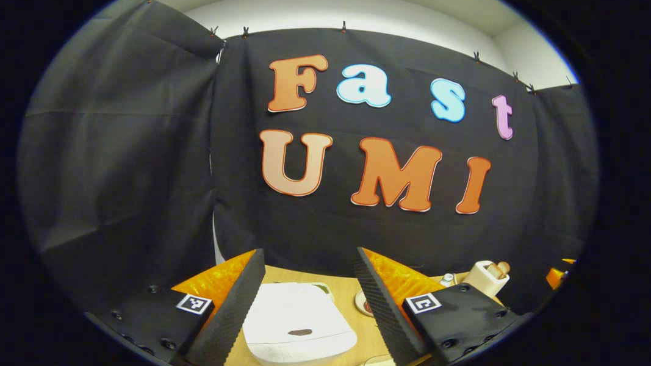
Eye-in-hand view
Between the point at <268, 251> and the point at <188, 159>, the one lying at greater depth is the point at <268, 251>.
Looking through the camera, the point at <187, 169> is about 72.2cm away.
Straight-line distance, the point at <301, 190> to the point at <187, 169>: 53.9cm.
